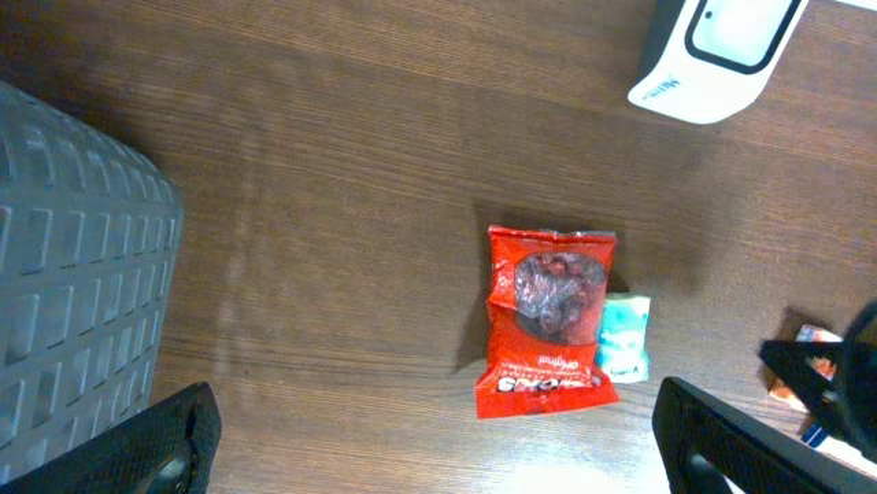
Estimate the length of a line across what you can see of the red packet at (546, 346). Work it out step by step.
True span ≈ 15.0 cm
Edge pixels: (546, 232), (546, 412)
Span in the image = 412 - 232 = 180 px
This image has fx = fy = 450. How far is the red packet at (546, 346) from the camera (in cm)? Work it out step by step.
Depth = focal length · true span / span in the image = 450 · 15.0 / 180 = 37.5 cm
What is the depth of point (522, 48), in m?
0.391
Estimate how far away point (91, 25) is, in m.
0.357
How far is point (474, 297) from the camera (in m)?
0.395
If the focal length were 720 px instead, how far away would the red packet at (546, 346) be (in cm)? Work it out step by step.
Depth = focal length · true span / span in the image = 720 · 15.0 / 180 = 60.0 cm
